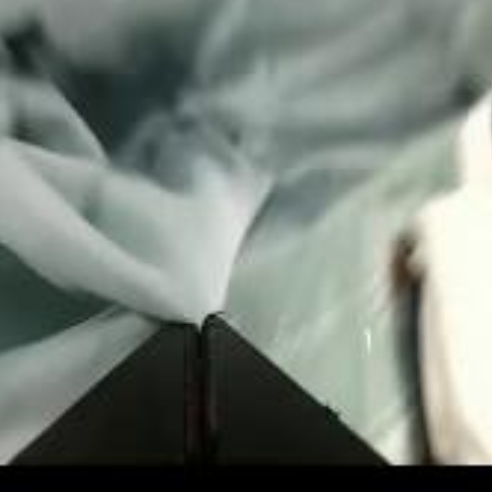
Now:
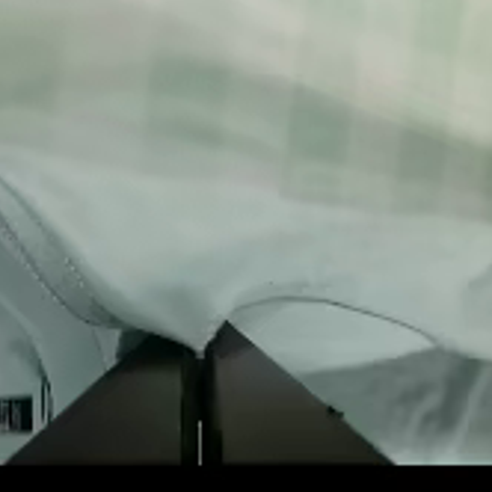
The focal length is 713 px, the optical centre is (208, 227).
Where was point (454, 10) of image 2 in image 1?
out of view
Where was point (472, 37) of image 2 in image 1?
out of view
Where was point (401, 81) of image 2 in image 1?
out of view
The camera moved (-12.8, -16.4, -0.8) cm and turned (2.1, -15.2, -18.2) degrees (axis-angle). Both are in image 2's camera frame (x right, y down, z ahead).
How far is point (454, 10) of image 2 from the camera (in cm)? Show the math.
Match in image 1: out of view, so can't triangulate
Depth by eye: about 38.9 cm
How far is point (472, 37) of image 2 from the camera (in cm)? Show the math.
Match in image 1: out of view, so can't triangulate
Depth by eye: about 39.9 cm
